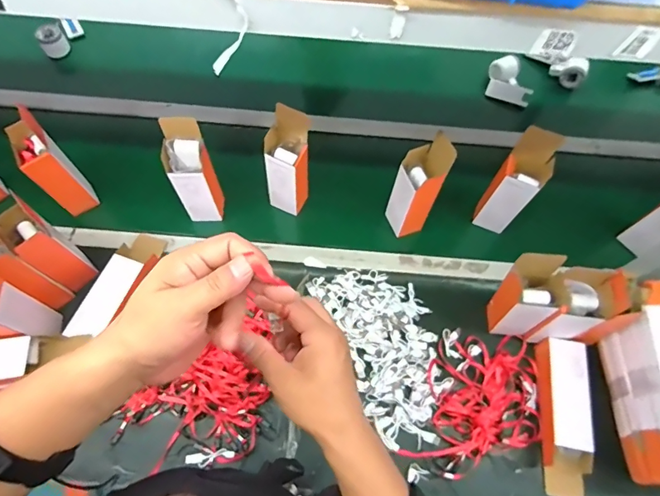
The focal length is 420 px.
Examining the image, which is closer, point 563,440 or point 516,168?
point 563,440

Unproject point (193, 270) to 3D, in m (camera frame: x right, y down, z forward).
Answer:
(-0.099, 0.016, 0.309)

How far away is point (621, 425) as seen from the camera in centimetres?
73.3

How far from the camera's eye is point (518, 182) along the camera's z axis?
768mm

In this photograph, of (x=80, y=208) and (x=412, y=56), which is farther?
(x=412, y=56)

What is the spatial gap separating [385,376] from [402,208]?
0.314 metres

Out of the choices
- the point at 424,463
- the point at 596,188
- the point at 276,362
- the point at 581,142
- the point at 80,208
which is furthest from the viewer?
the point at 596,188

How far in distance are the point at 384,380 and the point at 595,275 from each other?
37.6 cm

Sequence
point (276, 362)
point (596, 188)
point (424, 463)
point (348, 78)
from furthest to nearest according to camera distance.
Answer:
1. point (348, 78)
2. point (596, 188)
3. point (424, 463)
4. point (276, 362)

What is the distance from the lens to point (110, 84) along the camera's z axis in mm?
1157

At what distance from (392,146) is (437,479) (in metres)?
0.688

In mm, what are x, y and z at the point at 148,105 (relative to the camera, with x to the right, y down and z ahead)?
(-453, -356, 1058)

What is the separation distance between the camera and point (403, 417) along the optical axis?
2.385ft

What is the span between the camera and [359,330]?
2.577 feet

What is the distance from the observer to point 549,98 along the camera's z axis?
1.149 meters

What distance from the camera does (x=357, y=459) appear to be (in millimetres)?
359

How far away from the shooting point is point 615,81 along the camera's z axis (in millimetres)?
1127

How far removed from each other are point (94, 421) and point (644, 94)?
1398 millimetres

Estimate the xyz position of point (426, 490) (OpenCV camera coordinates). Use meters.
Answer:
(0.159, 0.399, 0.696)

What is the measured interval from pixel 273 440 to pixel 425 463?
10.39 inches

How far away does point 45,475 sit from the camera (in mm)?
321

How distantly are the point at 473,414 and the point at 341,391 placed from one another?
46.2 cm

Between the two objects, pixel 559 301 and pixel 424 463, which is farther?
pixel 424 463
